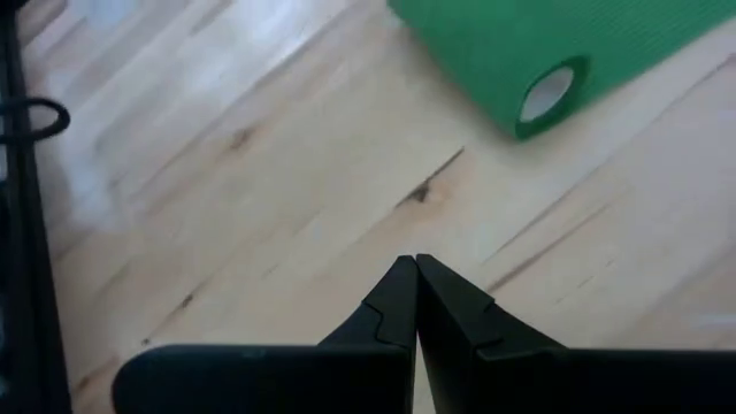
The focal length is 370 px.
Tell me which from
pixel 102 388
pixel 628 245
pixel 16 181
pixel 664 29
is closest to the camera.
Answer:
pixel 628 245

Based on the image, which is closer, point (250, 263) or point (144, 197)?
point (250, 263)

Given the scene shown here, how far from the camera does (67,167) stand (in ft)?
0.891

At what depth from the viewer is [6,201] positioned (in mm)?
254

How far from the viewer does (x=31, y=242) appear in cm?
24.3

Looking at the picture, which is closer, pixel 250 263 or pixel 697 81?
pixel 697 81

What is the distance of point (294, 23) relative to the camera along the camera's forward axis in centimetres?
23.9

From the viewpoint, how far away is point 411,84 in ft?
0.617

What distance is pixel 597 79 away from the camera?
15.4 cm

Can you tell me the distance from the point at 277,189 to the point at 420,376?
0.114 metres

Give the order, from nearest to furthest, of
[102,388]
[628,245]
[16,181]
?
[628,245] → [102,388] → [16,181]

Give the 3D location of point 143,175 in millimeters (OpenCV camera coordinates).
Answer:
(-146, -23, 237)

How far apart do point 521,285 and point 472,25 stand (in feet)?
0.349

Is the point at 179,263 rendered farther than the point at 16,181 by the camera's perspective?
No

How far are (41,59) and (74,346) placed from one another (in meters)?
0.304

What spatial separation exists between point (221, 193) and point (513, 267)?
0.156 meters

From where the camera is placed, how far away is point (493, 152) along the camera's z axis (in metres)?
0.159

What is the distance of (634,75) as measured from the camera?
150 mm

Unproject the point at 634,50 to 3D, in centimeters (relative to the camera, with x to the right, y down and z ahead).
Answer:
(10.9, -6.7, 15.3)

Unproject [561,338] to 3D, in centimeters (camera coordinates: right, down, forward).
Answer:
(6.5, 4.4, 12.7)

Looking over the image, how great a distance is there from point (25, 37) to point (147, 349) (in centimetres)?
39.9

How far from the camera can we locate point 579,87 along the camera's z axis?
15.5 centimetres
